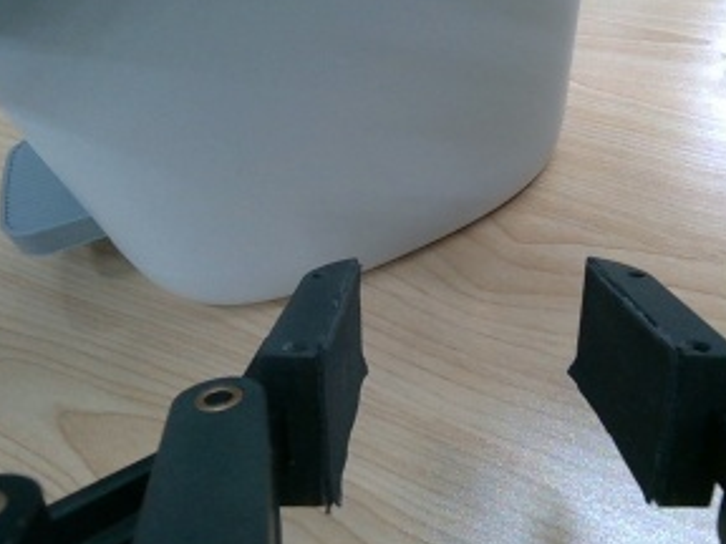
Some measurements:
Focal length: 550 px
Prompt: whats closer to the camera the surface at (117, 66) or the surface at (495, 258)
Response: The surface at (117, 66) is nearer.

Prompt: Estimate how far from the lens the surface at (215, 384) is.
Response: The depth is 3 in.

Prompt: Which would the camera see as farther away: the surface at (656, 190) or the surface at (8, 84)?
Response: The surface at (656, 190) sits farther back.

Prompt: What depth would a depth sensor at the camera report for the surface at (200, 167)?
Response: That's 6 in.

